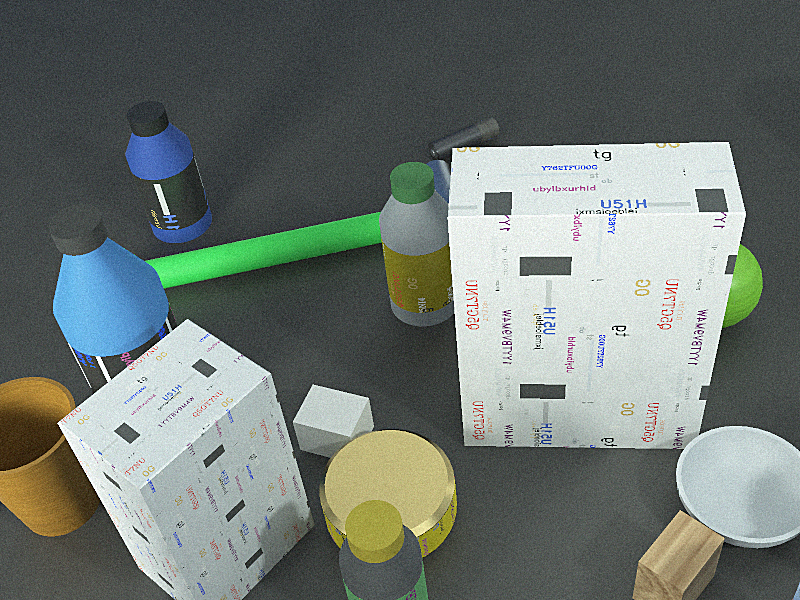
- camera depth of the battery @ (464,138): 88 cm.
- the box @ (194,466) → the spot at (512,451) length: 24 cm.
- the box @ (194,466)-the can @ (394,480) closer to camera: The box.
- estimated depth of the spot at (108,377): 61 cm.
